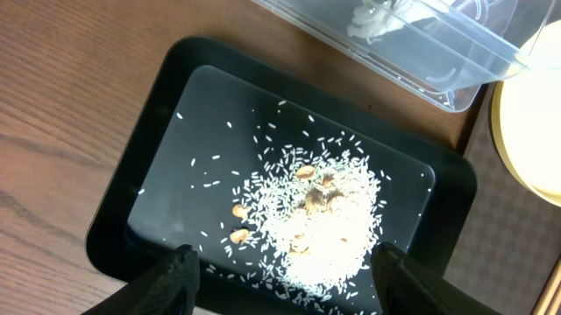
Depth to the surface at <542, 218>, please.
Somewhere near 0.288 meters.
Could you estimate how far the surface at <125, 293> is from the camera?
The depth is 0.062 meters.
From the camera, how far is the surface at <240, 157>?
0.247 meters, roughly.
Tell which is farther away: the surface at <245, 31> or the surface at <415, 276>.
My answer is the surface at <245, 31>.
How far away from the viewer does the surface at <465, 176> sit?
Roughly 0.244 meters.
What is the depth value of the surface at <330, 24>?
I'd estimate 0.245 meters.
